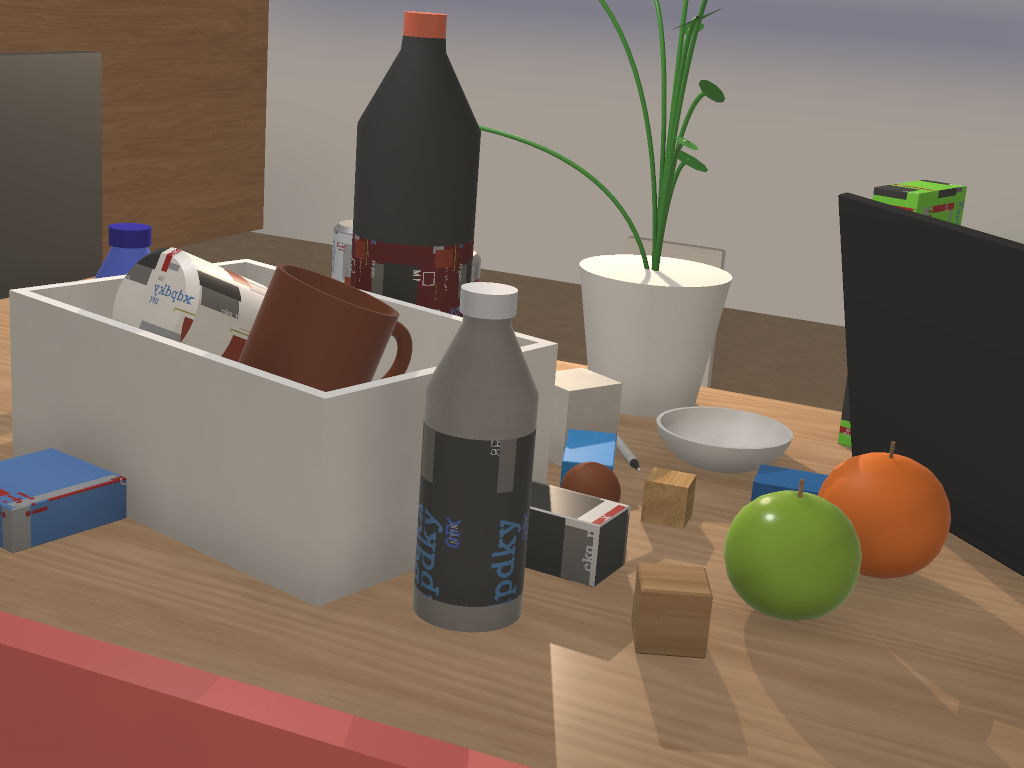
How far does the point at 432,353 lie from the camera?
3.177ft

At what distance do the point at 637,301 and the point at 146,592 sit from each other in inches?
19.46

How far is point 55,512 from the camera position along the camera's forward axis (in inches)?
33.35

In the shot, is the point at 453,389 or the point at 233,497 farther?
the point at 233,497

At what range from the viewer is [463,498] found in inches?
29.69

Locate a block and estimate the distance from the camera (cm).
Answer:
(668, 498), 94.2 cm

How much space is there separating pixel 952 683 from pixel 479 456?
0.277 m

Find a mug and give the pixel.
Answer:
(323, 332)

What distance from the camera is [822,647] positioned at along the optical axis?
78.9cm

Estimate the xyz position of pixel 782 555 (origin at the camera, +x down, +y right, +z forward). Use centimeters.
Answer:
(9.4, 14.8, 78.4)

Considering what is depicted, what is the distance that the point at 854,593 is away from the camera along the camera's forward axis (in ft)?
2.833

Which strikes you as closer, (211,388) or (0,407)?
(211,388)

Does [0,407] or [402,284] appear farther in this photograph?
[0,407]

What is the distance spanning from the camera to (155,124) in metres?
5.730

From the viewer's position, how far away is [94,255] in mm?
1520

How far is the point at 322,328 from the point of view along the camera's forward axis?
835mm

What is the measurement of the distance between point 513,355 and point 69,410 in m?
0.329

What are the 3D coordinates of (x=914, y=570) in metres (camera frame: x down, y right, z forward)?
(0.113, 0.243, 0.869)

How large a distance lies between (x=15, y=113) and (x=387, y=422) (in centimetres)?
75.8
